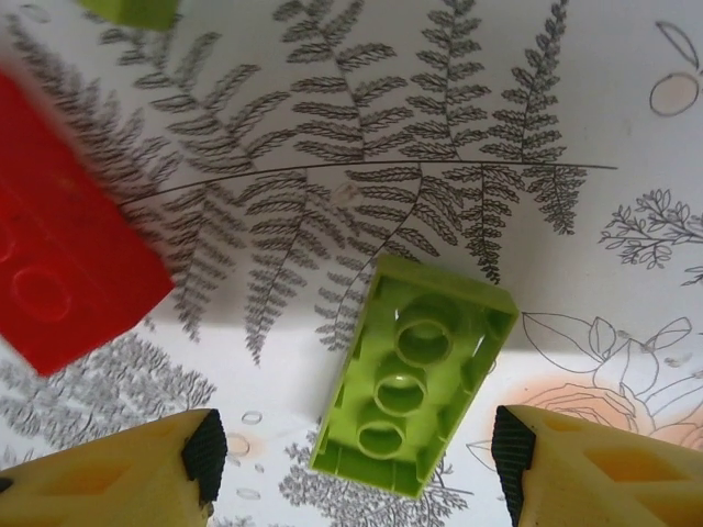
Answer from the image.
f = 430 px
From where the picture was taken, the tabletop at (331, 132) is about 0.092 meters away.
Point (48, 87) and the tabletop at (331, 132) are 0.063 meters apart.
Point (110, 242) sits 0.091 meters from the camera.
distance from the green brick at (417, 374) to the red brick at (66, 276) is roughly 0.079 meters
Of point (458, 374) and point (515, 445), the one sitting further away is point (458, 374).
Point (458, 374) lies at a distance from point (110, 242) of about 0.084 meters.
In this image, the depth of the green brick at (417, 374) is roughly 0.102 meters.
Judging by eye, the red brick at (66, 276) is 0.087 meters from the camera.
